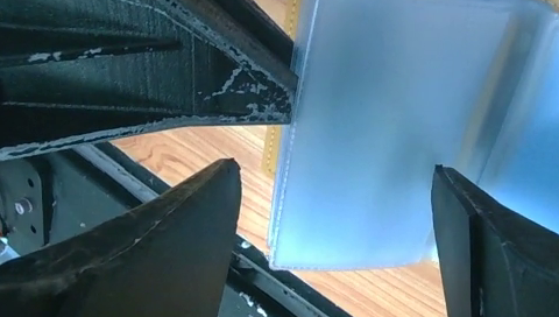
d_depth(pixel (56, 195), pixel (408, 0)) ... 22.2cm
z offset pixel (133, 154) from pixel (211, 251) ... 15.0cm
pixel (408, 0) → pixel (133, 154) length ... 19.2cm
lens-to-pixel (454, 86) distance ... 13.4cm
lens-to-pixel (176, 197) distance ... 12.1cm
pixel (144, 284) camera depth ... 8.9cm
